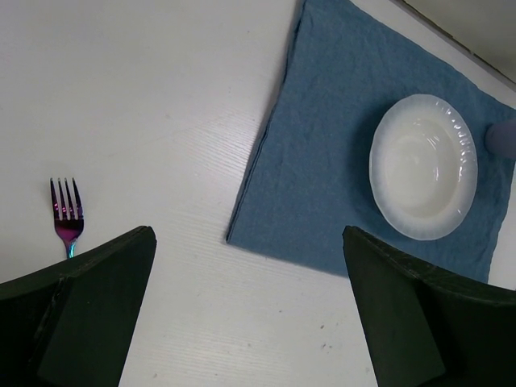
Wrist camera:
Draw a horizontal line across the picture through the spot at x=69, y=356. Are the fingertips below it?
no

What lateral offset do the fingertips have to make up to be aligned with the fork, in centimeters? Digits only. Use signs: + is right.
-19

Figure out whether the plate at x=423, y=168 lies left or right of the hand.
right

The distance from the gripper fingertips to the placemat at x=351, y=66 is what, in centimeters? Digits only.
38

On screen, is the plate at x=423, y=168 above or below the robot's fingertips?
above

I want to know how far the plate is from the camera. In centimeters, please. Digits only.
48

